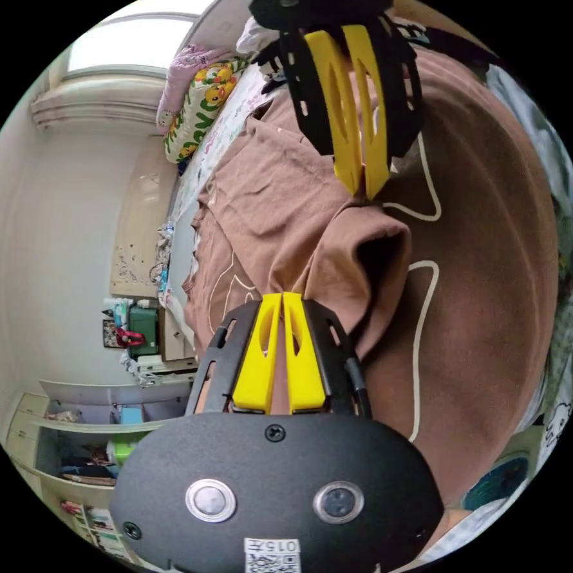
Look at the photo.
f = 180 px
The real-world distance between the surface at <416, 308> and the surface at <214, 427> is approximately 14.3 cm.
Relative to the camera, the surface at <214, 427> sits at a depth of 4.4 cm.
The surface at <332, 384> appears at a camera distance of 6.7 cm.
